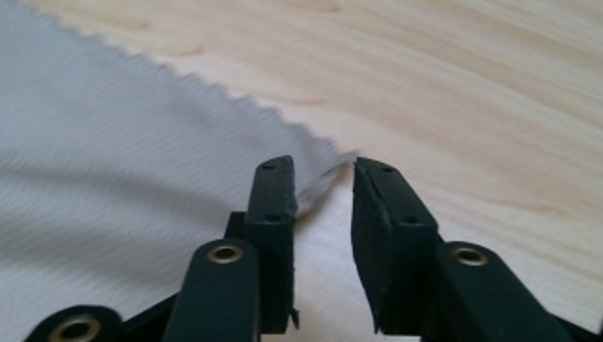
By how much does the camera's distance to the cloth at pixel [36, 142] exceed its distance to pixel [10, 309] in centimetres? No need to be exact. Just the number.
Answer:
3
